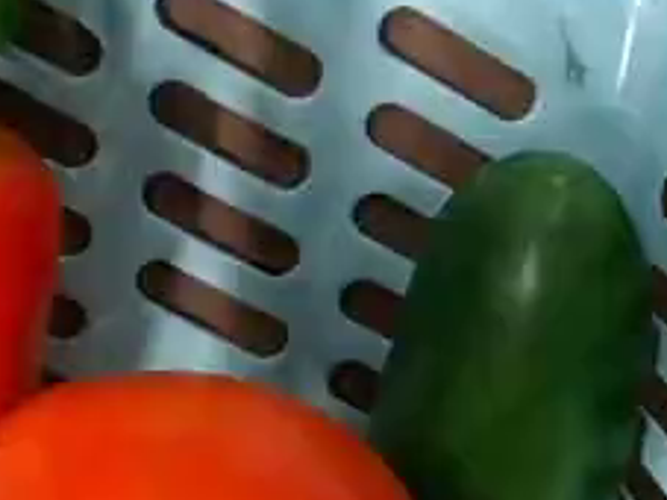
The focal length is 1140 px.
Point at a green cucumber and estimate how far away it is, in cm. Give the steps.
Pixel: (512, 372)
Edge pixels: (383, 365), (636, 443)
Size in pixels = √((636 − 383)² + (443 − 365)²) = 265 px
Real size ≈ 4.7 cm
Distance = focal length × real size / size in pixels = 1140 × 4.7 / 265 = 20.2 cm
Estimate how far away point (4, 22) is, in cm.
19.3
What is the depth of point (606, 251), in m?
0.19
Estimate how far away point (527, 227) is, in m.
0.19
